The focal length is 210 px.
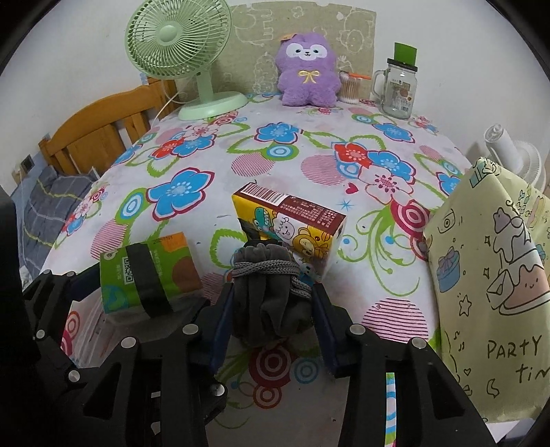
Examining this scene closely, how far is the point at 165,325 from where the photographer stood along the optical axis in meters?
0.125

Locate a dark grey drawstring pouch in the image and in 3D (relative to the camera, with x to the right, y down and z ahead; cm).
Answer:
[268, 296], at (-0.2, 3.1, 10.7)

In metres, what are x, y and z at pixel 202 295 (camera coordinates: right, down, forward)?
(-0.052, 0.044, 0.145)

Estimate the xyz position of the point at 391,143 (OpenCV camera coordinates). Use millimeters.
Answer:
(190, -150, 281)

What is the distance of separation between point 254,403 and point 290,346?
44 mm

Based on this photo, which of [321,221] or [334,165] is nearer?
[321,221]

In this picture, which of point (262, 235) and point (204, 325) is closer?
point (204, 325)

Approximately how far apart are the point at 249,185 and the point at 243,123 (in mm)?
260

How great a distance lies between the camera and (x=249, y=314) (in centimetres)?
10.4

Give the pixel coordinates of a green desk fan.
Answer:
(182, 52)

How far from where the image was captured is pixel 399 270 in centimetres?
14.7

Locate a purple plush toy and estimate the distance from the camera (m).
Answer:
[308,72], 0.338 m

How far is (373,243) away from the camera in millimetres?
165

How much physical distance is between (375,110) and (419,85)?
222 millimetres

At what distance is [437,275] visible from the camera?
0.125 m

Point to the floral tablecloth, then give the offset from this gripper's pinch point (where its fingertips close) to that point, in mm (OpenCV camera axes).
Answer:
(206, 155), offset (-95, -150, 144)

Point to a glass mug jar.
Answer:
(399, 89)

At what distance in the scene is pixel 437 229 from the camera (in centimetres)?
13.0

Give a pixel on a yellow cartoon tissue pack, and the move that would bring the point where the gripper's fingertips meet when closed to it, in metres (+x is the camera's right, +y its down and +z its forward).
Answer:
(292, 220), offset (0.010, -0.045, -0.011)

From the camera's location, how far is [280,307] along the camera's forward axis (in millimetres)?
101

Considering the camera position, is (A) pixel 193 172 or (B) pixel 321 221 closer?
(B) pixel 321 221

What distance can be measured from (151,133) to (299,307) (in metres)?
0.474

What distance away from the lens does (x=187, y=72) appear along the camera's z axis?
290mm
